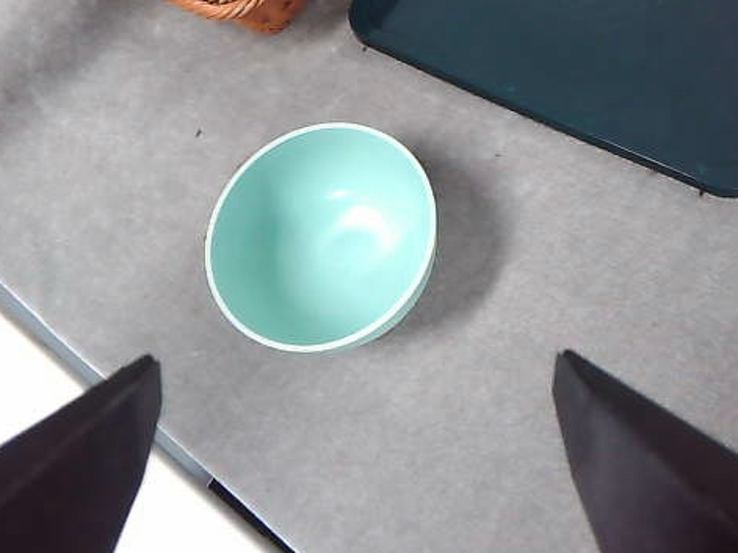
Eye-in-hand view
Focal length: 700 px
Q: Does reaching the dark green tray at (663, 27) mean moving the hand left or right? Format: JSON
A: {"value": "right"}
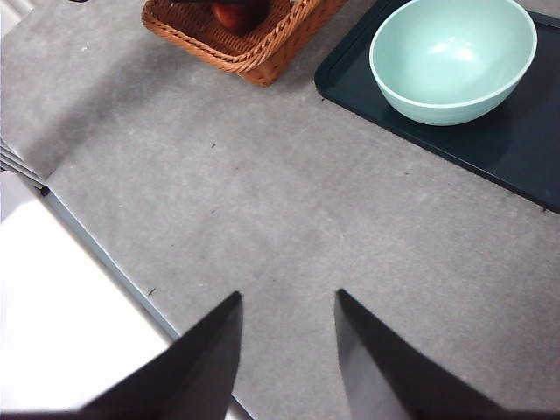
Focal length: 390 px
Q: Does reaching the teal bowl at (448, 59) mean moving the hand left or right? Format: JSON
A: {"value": "right"}
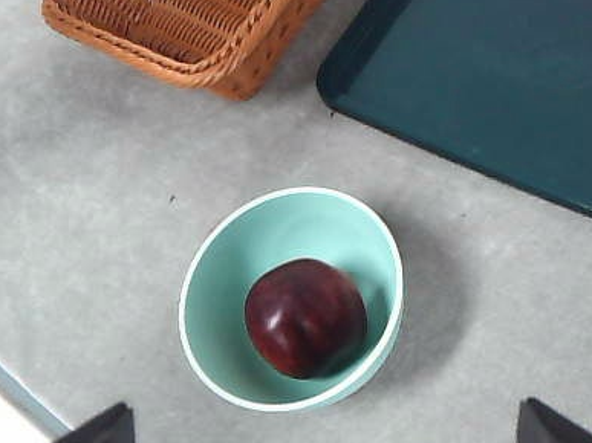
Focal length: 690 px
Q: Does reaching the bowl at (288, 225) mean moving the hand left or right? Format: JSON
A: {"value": "left"}
